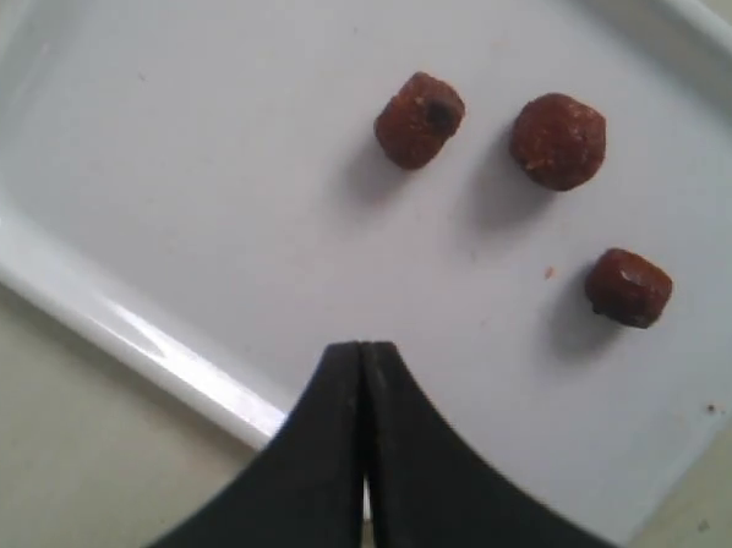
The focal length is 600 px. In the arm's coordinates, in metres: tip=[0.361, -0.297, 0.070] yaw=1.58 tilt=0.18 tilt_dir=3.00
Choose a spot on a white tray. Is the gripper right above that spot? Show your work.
White tray: at (180, 186)
Where the gripper would land: (349, 278)
Offset right in the image ≈ -0.056 m
Offset up in the image ≈ 0.031 m
Image right, in the arm's axes = (cos(yaw), sin(yaw)) = (cos(1.58), sin(1.58)) = (-0.009, 1.000)
Image up, in the arm's axes = (-sin(yaw), cos(yaw)) = (-1.000, -0.009)
Move = offset right × image right + offset up × image up = -0.056 × (-0.009, 1.000) + 0.031 × (-1.000, -0.009) = (-0.030, -0.056) m
Goal = tip + move = (0.361, -0.297) + (-0.030, -0.056) = (0.331, -0.353) m
Distance to move = √((-0.030)² + (-0.056)²) = 0.064 m
Lined up (within 0.02 m)? 0.064 ≥ 0.02, so no
